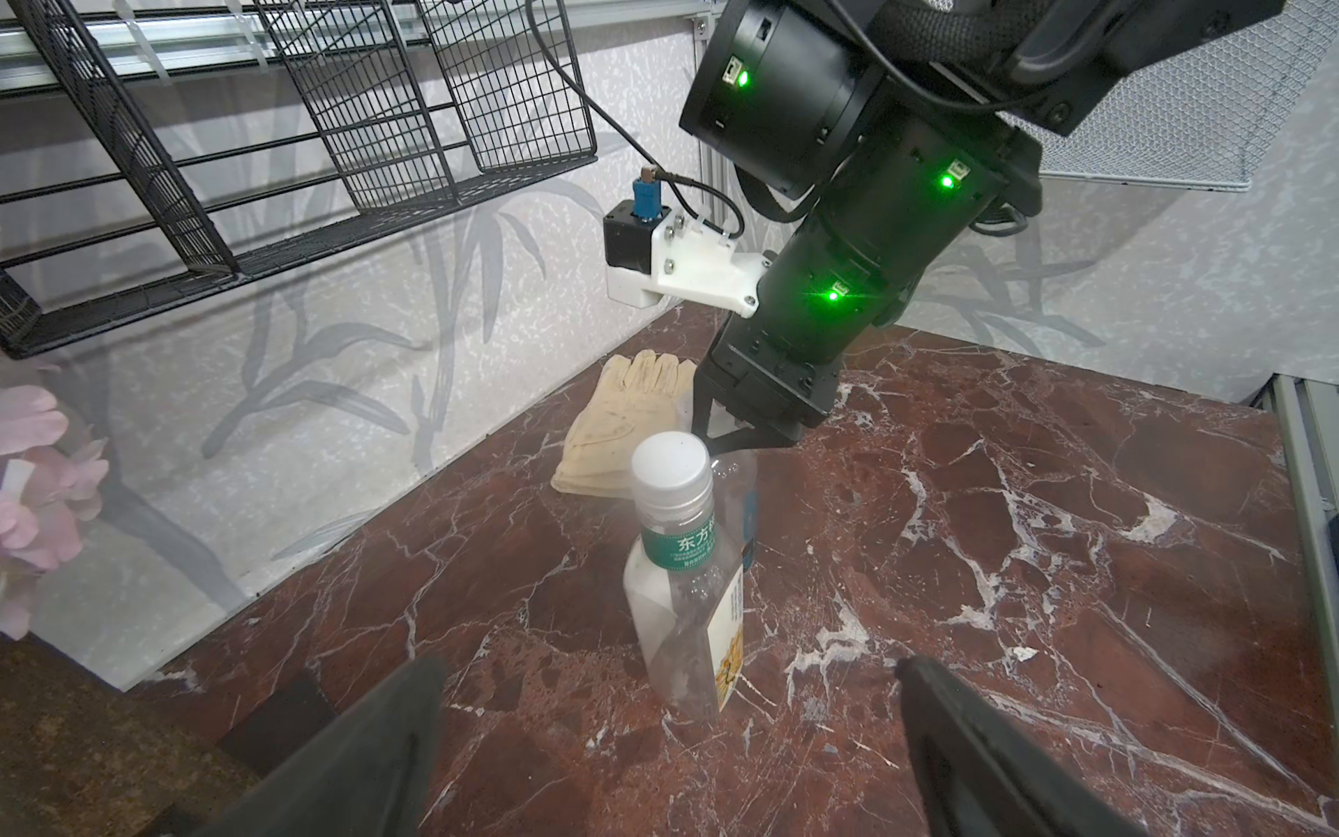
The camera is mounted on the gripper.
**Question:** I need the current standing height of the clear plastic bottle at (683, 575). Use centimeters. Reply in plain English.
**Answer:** I'd say 20.6 cm.

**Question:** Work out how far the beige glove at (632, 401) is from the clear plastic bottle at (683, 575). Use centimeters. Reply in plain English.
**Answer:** Roughly 37.2 cm.

